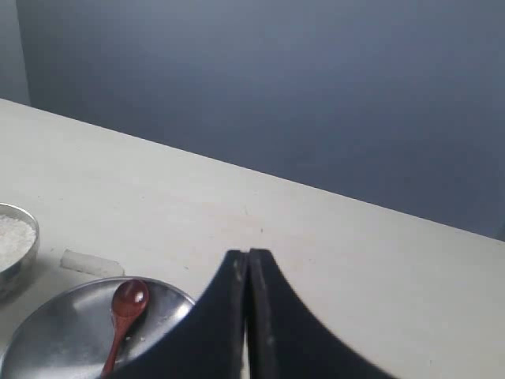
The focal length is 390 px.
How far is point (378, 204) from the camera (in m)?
1.024
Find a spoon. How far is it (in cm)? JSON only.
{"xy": [130, 299], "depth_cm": 44.6}
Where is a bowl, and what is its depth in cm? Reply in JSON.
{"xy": [16, 274], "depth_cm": 41.8}
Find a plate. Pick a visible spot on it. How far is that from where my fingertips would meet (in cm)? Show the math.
Where the fingertips would meet: pixel (249, 276), depth ≈ 12.0 cm
Plate: pixel (64, 341), depth ≈ 39.9 cm
Ahead = object depth - fingertip depth = 39.9 - 12.0 = 27.9 cm
Right of the fingertips ≈ -19.0 cm
Down from the fingertips ≈ 13.9 cm
Straight-line distance = √(ahead² + right² + down²) = √(27.9² + (-19.0)² + 13.9²) = 36.5 cm
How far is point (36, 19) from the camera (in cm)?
101.5
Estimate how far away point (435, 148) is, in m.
0.925
